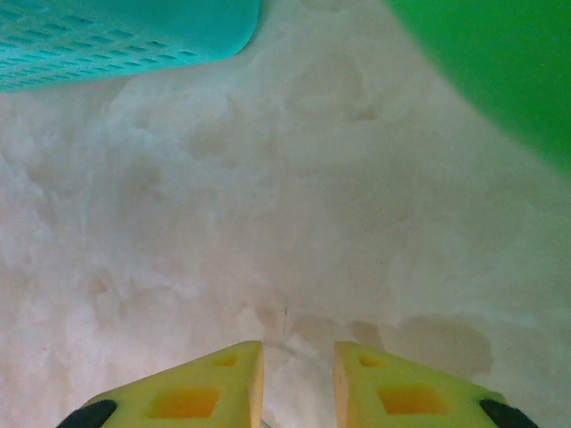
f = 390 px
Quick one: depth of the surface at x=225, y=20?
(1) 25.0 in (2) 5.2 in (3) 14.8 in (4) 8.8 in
(2)

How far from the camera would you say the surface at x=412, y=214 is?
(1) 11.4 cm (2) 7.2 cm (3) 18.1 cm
(1)

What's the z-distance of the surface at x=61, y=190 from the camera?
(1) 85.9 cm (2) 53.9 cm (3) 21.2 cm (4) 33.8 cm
(3)

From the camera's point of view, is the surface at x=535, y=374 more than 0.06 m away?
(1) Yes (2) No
(1)

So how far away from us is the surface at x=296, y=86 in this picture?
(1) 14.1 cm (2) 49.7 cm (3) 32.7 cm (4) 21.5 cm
(1)

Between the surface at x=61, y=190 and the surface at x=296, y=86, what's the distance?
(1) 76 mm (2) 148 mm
(2)

